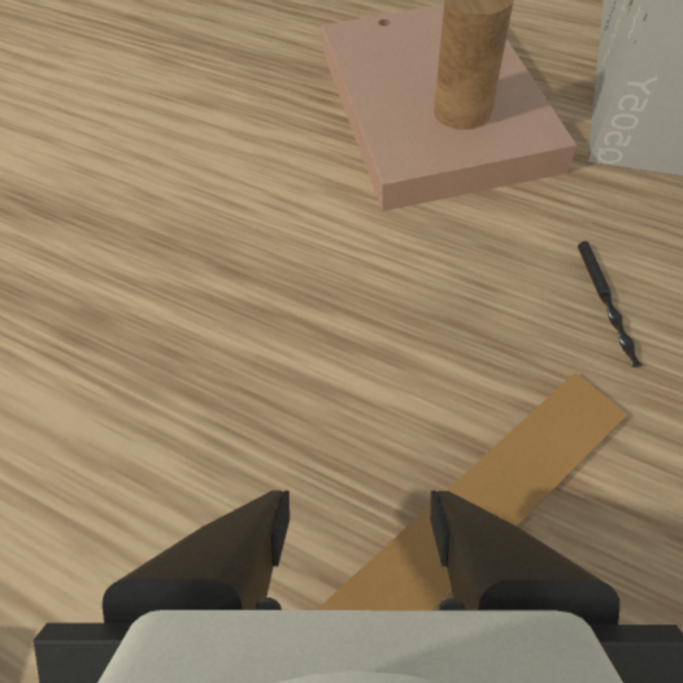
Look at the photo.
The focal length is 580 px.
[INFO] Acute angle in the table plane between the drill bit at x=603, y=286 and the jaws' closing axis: 82°
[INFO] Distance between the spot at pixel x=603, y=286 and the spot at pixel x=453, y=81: 0.118 metres
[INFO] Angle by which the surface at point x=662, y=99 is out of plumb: 0°
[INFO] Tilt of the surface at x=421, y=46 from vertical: 90°
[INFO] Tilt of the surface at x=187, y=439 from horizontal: 0°
